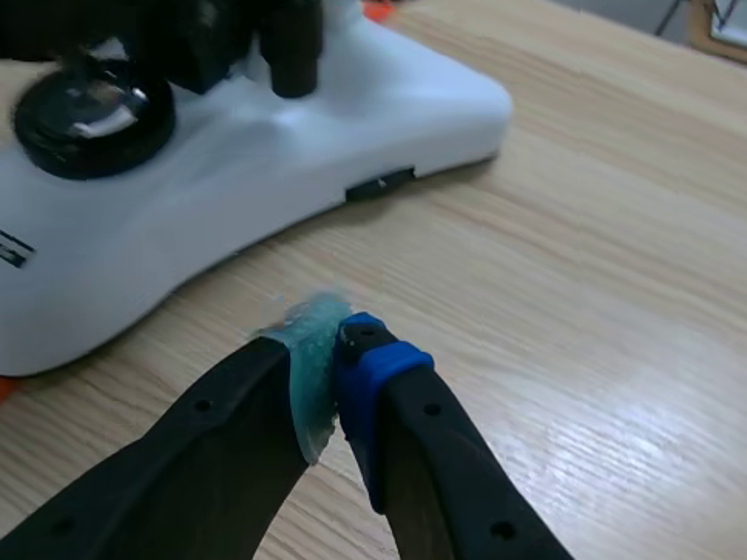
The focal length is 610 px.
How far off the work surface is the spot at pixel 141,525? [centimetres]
18.4 centimeters
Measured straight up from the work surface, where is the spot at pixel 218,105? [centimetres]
7.0 centimeters
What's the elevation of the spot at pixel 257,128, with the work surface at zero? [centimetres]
6.2 centimeters
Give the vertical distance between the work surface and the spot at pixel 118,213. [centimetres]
6.6 centimeters
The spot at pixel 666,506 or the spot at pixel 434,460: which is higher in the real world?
The spot at pixel 434,460
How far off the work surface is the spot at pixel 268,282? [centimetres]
0.0 centimeters
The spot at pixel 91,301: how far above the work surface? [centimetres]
4.1 centimeters
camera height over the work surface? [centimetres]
25.6 centimeters
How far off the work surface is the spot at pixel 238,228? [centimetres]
2.9 centimeters
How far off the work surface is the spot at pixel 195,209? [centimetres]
5.2 centimeters
